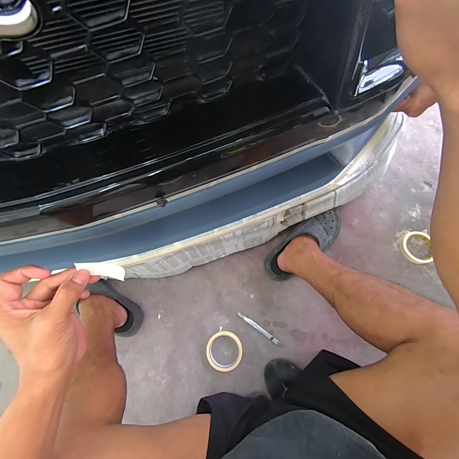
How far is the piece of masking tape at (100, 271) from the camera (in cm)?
26.6
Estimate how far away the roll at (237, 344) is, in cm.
59.4
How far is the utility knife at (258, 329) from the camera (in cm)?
61.7
